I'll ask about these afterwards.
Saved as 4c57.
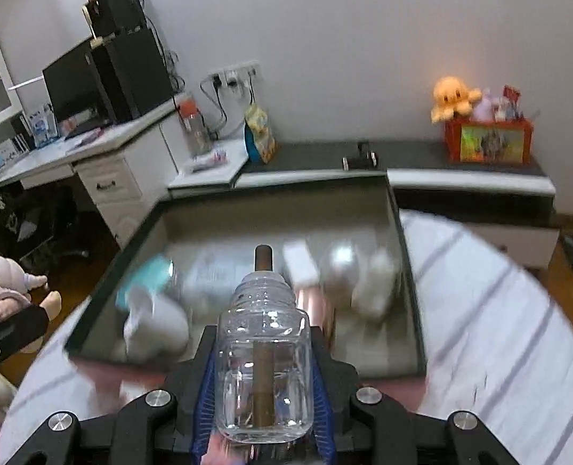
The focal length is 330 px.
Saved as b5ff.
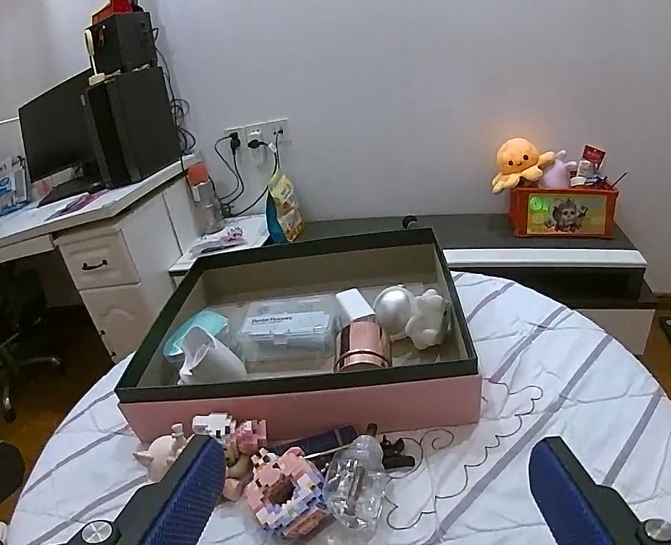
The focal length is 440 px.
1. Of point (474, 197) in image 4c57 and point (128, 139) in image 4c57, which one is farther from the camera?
Point (128, 139) in image 4c57 lies farther out.
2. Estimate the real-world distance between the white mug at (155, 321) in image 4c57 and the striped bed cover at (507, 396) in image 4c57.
Just about 27.4cm.
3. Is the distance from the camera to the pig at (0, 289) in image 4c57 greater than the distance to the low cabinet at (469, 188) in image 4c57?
No.
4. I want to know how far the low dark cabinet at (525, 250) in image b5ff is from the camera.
Roughly 116.7cm from the viewpoint.
